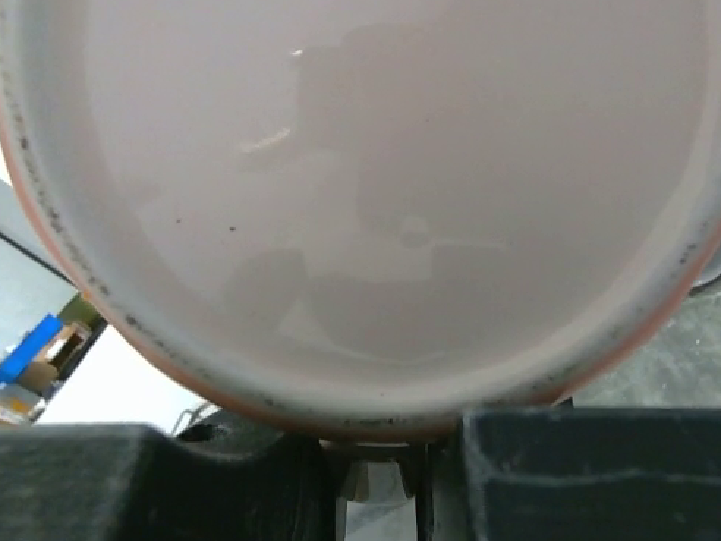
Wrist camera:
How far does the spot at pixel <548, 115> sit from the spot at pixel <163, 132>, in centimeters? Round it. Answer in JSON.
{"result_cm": 5}
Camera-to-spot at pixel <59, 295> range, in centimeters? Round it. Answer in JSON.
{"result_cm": 321}
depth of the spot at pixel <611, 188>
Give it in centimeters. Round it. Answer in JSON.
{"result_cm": 7}
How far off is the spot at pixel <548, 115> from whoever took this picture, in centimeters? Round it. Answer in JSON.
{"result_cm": 7}
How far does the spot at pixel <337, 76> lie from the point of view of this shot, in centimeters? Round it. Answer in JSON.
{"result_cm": 8}
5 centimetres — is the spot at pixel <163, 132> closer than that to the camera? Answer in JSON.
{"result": false}
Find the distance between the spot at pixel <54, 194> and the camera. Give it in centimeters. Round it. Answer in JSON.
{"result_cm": 7}
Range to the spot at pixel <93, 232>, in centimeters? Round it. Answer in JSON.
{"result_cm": 8}
